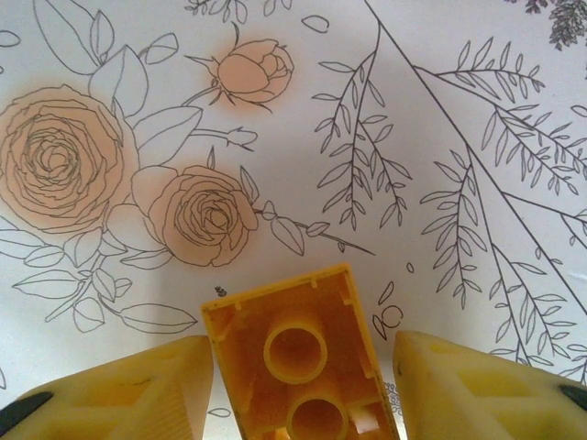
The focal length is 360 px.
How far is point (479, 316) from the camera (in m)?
0.10
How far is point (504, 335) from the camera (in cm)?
9.6
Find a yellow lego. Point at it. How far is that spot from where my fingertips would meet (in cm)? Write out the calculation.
Where the fingertips would meet: pixel (303, 351), depth: about 9.4 cm
Yellow lego: pixel (292, 346), depth: about 8.6 cm
Forward = object depth - fingertip depth = 8.6 - 9.4 = -0.8 cm
Right of the fingertips: about -0.3 cm
Down from the fingertips: about -0.4 cm
Distance = sqrt(forward^2 + right^2 + down^2) = sqrt((-0.8)^2 + (-0.3)^2 + (-0.4)^2) = 0.9 cm
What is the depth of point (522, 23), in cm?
9.0
